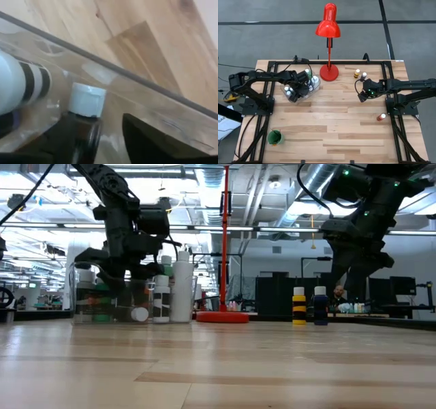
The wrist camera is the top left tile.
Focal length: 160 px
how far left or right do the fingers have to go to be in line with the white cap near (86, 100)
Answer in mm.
11 mm to the left
